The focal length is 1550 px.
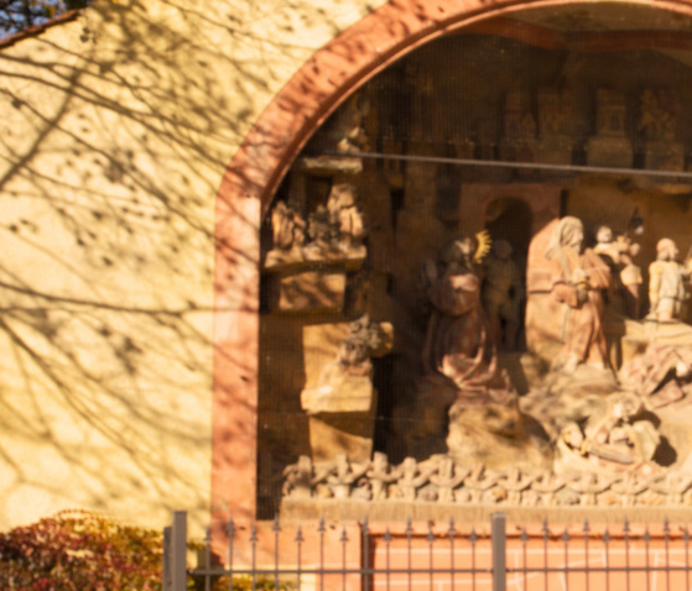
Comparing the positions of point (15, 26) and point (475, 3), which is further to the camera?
point (15, 26)

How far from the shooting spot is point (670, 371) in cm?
1143

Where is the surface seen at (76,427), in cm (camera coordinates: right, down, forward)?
(-163, 80, 941)

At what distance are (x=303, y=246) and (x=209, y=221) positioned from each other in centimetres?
68

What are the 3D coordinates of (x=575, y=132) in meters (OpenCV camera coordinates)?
(1.74, -1.23, 11.76)

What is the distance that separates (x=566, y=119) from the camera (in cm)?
1170

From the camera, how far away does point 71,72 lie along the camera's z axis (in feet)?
32.2

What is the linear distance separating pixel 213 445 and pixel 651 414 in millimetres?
3521

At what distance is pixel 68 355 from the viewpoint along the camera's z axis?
9.48 meters

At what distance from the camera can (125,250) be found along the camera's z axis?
31.8 feet

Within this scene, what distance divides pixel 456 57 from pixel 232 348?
9.47 feet

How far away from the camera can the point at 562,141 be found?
11703mm

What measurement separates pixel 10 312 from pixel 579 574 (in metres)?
3.92

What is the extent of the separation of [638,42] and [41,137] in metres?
4.49

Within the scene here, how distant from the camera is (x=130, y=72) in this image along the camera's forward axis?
9.89 metres

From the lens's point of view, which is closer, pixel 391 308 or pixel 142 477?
pixel 142 477

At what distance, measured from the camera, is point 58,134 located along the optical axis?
9.73 metres

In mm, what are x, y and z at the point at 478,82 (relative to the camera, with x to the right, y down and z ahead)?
(965, -1556, 11309)

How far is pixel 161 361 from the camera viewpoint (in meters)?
9.57

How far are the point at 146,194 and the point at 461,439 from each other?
278 cm

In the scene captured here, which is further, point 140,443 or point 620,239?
point 620,239
